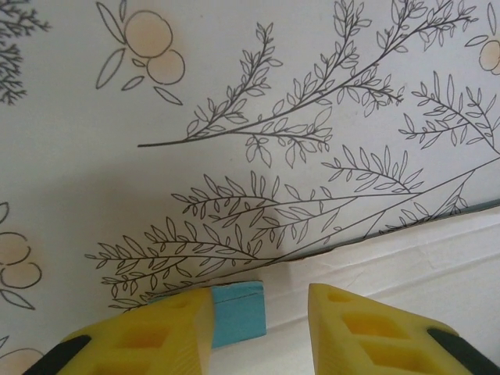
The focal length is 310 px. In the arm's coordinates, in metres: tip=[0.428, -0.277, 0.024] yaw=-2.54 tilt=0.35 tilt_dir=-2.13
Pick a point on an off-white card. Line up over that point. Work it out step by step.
Off-white card: pixel (406, 258)
Spot straight below the gripper: (253, 289)
Gap right in the picture ≈ 0.063 m
Gap up in the picture ≈ -0.002 m
Picture right, in the arm's axes = (cos(yaw), sin(yaw)) = (cos(-2.54), sin(-2.54)) = (-0.824, -0.566)
Picture up, in the arm's axes = (-sin(yaw), cos(yaw)) = (0.566, -0.824)
Move = gap right * picture right + gap up * picture up = 0.063 * (-0.824, -0.566) + (-0.002) * (0.566, -0.824) = (-0.053, -0.034) m
Goal = tip + move = (0.428, -0.277) + (-0.053, -0.034) = (0.375, -0.311) m
Length of the move = sqrt((-0.053)^2 + (-0.034)^2) = 0.063 m
Lined up already (within 0.02 m)? 0.063 >= 0.02, so no
